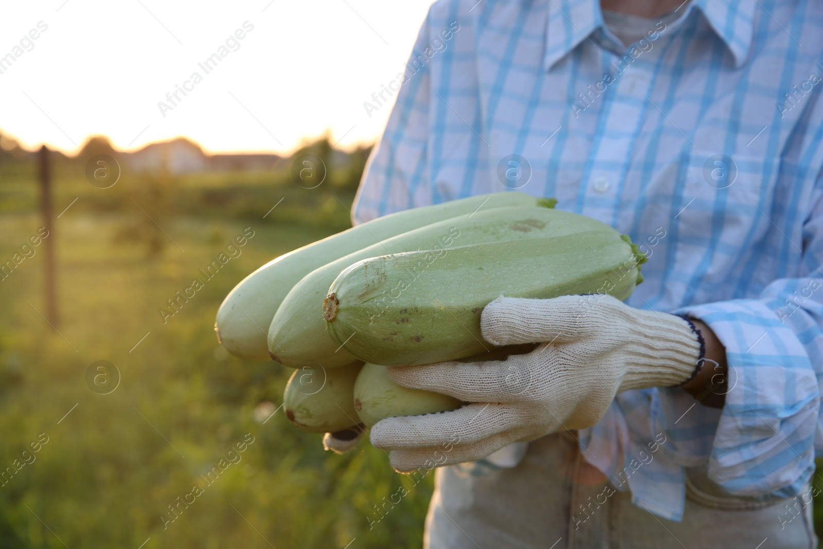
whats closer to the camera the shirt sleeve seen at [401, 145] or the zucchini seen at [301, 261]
zucchini
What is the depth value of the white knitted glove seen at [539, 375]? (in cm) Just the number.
42.6
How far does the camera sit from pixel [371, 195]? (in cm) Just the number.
66.2
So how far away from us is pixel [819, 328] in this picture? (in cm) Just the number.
47.7
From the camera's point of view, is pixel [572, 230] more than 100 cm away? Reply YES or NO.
NO.
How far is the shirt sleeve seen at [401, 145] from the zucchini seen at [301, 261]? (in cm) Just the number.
21.8
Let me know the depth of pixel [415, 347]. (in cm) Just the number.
41.1
